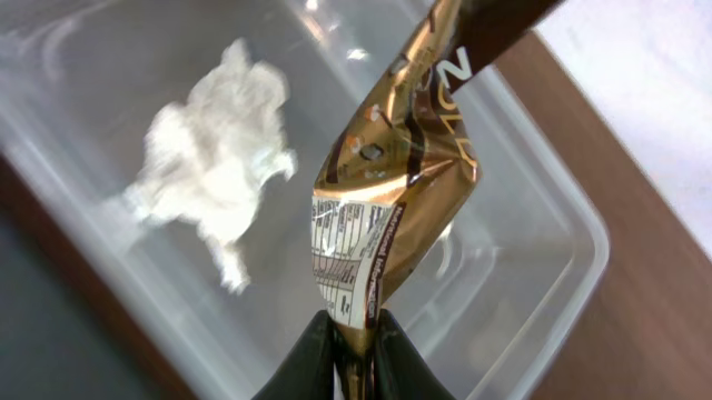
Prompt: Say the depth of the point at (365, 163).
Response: 8.6 cm, roughly.

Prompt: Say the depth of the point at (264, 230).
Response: 23.1 cm, roughly.

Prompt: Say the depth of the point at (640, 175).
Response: 37.4 cm, roughly.

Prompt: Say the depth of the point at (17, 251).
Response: 18.9 cm, roughly.

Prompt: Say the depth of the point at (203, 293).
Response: 21.2 cm, roughly.

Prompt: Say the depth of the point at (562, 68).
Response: 37.0 cm, roughly.

